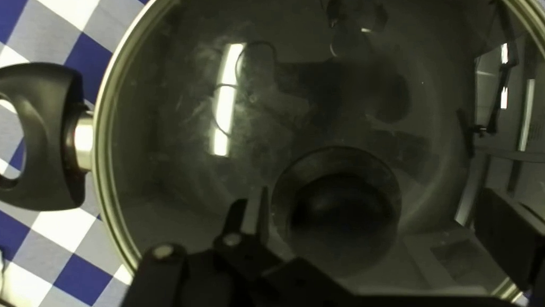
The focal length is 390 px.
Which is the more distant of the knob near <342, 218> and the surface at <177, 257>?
the knob near <342, 218>
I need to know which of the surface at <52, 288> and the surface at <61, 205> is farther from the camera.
the surface at <52, 288>
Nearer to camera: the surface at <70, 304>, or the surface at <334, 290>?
the surface at <334, 290>
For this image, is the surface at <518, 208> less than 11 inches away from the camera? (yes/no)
yes
